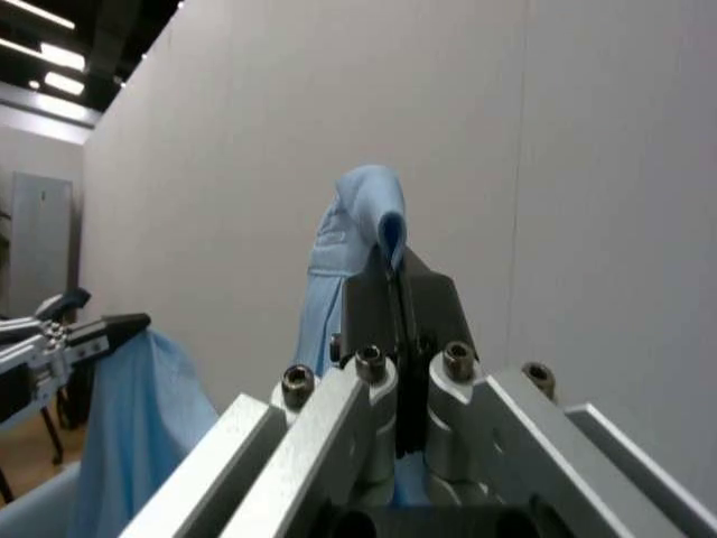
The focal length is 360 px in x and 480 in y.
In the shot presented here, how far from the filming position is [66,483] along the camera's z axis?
1119mm
